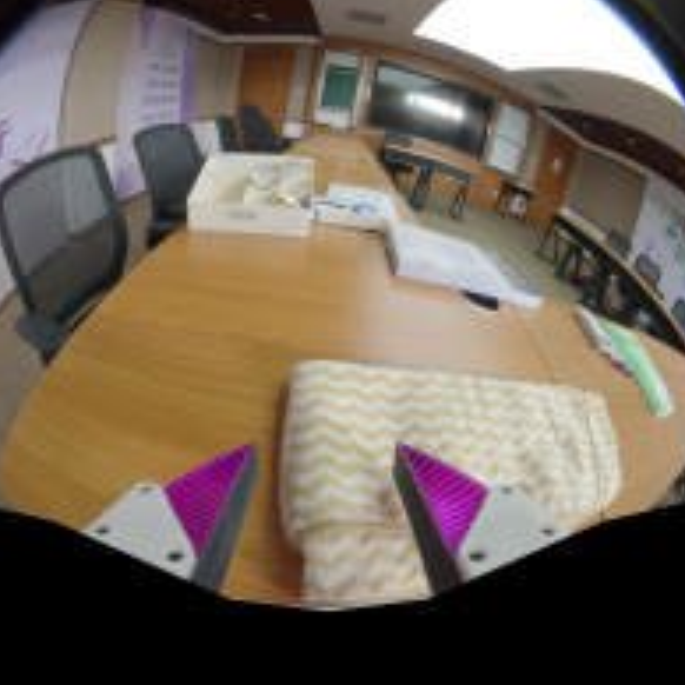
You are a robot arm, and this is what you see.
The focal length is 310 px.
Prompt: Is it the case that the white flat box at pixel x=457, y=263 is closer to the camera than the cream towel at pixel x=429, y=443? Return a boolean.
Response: False

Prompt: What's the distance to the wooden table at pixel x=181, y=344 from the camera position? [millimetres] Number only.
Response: 274

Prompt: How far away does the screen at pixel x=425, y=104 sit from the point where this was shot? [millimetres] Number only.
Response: 4040

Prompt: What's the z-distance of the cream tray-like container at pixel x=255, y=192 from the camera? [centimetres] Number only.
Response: 47.9

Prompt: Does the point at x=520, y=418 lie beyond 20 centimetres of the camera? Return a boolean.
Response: True

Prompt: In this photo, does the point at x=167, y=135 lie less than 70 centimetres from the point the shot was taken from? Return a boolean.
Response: False

